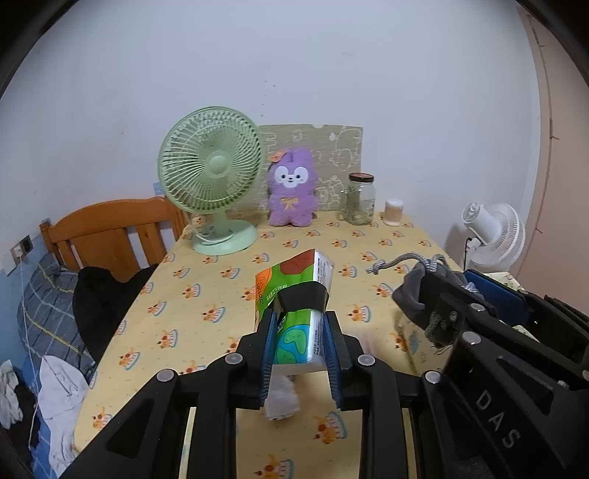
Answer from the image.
proximity winner the grey drawstring pouch at pixel (412, 290) vs the yellow tablecloth at pixel (206, 294):
grey drawstring pouch
the spot at (134, 198) → the grey drawstring pouch at pixel (412, 290) length (centimetres):
84.3
depth to the soft tissue pack at pixel (294, 313) (centimetres):
11.1
3D dist the soft tissue pack at pixel (294, 313) to the yellow tablecloth at pixel (206, 294) (centimetres):
31.6
